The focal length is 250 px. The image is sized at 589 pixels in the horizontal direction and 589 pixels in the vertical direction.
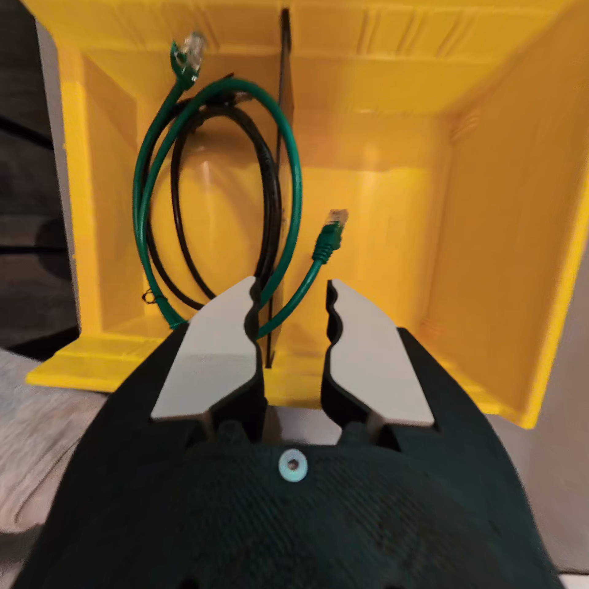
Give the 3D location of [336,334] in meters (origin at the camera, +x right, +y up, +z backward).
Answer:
(0.017, -0.016, -0.101)

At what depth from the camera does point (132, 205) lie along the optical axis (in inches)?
8.00

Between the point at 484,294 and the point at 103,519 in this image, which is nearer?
the point at 103,519

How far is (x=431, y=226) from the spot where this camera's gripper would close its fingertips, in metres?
0.144

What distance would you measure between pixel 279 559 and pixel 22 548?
39.3cm

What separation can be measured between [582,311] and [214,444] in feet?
1.040

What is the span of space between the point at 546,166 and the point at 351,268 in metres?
0.129

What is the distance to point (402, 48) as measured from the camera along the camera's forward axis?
145mm

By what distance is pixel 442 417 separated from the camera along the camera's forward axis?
6.4 cm

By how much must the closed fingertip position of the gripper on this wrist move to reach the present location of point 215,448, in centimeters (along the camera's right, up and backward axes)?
(-1.7, -4.0, 9.3)

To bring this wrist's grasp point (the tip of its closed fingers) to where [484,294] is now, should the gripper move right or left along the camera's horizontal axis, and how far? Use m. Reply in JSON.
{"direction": "right", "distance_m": 0.124}

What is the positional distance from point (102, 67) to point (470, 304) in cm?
30.4

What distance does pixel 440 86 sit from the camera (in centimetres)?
16.9

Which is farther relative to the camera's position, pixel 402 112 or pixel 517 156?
pixel 402 112

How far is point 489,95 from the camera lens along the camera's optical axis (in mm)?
163

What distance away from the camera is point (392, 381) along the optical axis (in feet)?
0.240

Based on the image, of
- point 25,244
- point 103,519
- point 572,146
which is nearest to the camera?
point 103,519

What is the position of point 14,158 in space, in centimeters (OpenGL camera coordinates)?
(-103.1, 50.1, -91.1)

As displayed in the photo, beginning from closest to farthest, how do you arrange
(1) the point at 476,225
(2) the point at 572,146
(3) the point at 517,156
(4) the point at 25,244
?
(2) the point at 572,146
(3) the point at 517,156
(1) the point at 476,225
(4) the point at 25,244

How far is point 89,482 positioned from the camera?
51mm

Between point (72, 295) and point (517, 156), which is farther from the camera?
point (72, 295)

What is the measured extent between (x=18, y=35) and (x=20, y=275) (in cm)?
83.4

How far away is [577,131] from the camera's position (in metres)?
0.113

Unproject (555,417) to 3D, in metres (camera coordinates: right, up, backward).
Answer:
(0.248, -0.117, -0.235)

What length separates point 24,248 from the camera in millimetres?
944

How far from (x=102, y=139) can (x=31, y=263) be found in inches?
47.43

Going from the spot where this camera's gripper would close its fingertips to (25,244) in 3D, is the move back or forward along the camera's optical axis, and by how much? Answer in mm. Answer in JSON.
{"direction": "forward", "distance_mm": 814}
